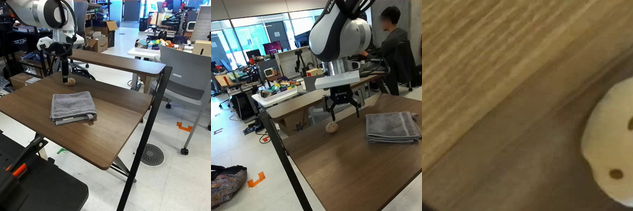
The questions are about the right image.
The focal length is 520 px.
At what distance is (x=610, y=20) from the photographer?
230 millimetres

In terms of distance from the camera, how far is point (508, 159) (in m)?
0.24

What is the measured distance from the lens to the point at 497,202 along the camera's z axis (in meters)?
0.25

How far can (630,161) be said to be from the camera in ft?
0.72

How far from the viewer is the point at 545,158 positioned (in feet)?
0.80

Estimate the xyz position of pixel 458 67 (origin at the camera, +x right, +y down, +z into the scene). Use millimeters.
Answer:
(-30, -17, 226)

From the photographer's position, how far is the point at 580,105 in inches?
9.46

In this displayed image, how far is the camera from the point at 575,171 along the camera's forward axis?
0.818 ft

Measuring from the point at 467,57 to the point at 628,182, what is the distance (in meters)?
0.08

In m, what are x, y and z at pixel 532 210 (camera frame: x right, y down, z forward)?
(0.001, 0.049, 0.253)

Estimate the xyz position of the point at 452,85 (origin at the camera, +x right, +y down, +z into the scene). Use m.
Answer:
(-0.033, -0.009, 0.228)

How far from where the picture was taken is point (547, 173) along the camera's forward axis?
0.25m

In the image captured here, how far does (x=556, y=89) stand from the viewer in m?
0.24
